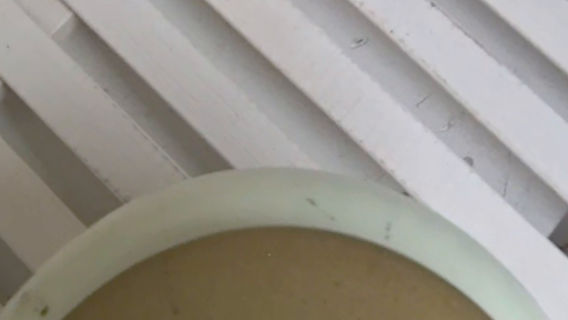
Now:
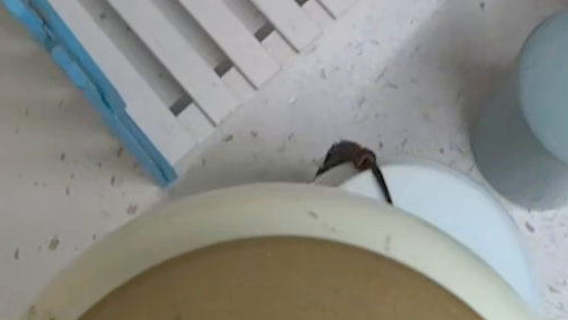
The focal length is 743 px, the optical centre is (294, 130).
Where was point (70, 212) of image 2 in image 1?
out of view
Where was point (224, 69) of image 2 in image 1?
out of view
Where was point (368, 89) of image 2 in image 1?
out of view
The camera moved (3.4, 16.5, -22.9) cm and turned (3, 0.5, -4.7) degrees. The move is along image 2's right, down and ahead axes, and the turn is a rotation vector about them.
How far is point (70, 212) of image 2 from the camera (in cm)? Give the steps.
In image 1: out of view, so can't triangulate
Depth ≈ 41.0 cm
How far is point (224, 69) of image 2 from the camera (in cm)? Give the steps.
In image 1: out of view, so can't triangulate
Depth ≈ 43.4 cm
